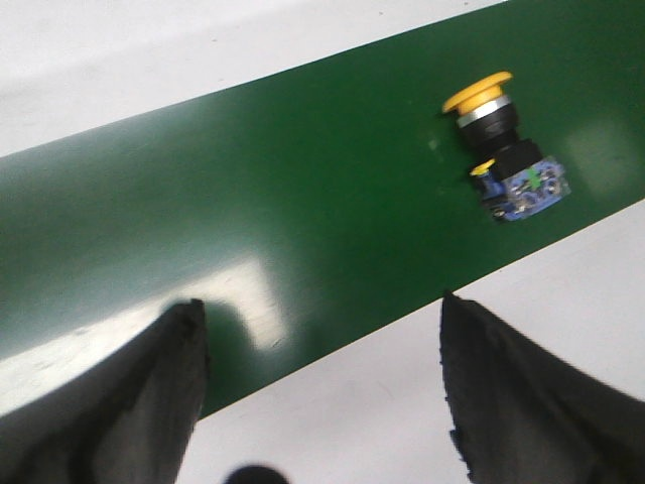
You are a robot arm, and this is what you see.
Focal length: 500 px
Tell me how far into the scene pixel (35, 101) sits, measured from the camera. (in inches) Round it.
12 in.
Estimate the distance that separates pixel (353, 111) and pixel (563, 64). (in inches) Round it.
5 in.
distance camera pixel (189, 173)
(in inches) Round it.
10 in.
